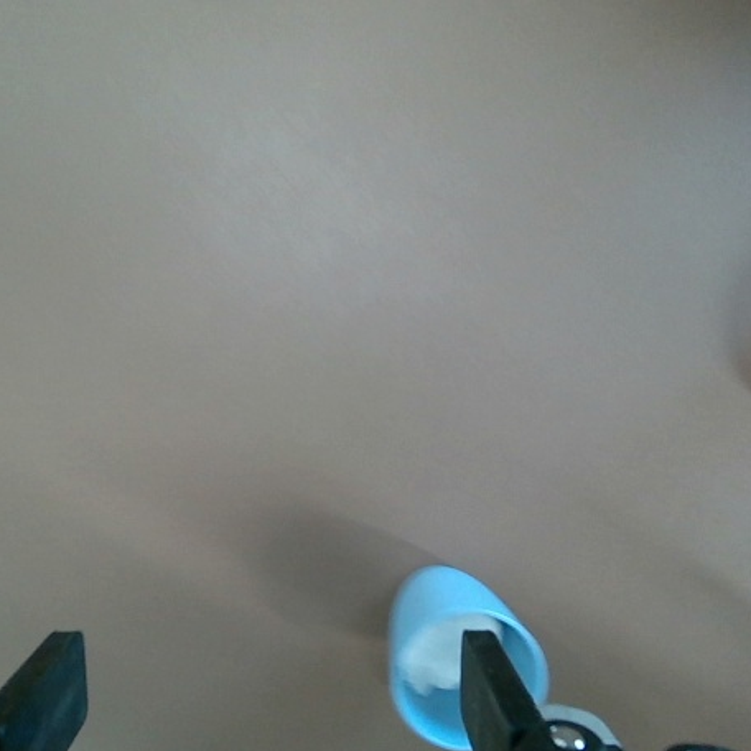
I want to know the distance between the gripper fingertips and the blue cup.
9.1 inches.
